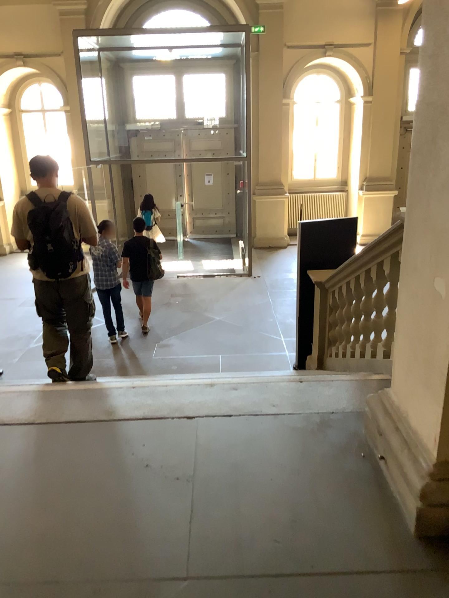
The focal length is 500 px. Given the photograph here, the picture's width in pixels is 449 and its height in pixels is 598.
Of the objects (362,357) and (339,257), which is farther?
(339,257)

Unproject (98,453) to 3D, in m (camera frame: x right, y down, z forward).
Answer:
(-0.61, 0.78, 2.41)

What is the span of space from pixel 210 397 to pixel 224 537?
1.07 metres

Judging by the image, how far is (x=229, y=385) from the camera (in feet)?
9.90

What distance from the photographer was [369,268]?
3.80 metres

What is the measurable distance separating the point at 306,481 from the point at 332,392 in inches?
32.2

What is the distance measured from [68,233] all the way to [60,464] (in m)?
1.54

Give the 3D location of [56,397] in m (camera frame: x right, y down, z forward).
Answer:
(-1.00, 0.63, 2.97)

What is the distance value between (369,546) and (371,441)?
0.57 m

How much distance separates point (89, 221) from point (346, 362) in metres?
2.15

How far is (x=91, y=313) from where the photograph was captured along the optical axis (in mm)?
3793

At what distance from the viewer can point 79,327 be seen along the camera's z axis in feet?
12.2

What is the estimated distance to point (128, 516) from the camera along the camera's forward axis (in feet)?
6.55

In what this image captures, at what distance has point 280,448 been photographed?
2.41 m

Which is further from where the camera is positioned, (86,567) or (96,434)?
(96,434)

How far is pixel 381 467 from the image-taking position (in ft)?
7.27

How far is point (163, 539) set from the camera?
74.0 inches

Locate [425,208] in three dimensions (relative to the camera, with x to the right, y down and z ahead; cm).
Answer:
(79, -33, 195)

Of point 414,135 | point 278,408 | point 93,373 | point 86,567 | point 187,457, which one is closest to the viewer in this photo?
point 86,567

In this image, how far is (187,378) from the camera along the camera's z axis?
3164 mm

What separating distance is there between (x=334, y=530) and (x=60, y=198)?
2.58 metres

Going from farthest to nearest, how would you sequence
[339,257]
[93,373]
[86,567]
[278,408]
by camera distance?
[339,257]
[93,373]
[278,408]
[86,567]

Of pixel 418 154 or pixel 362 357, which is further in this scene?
pixel 362 357
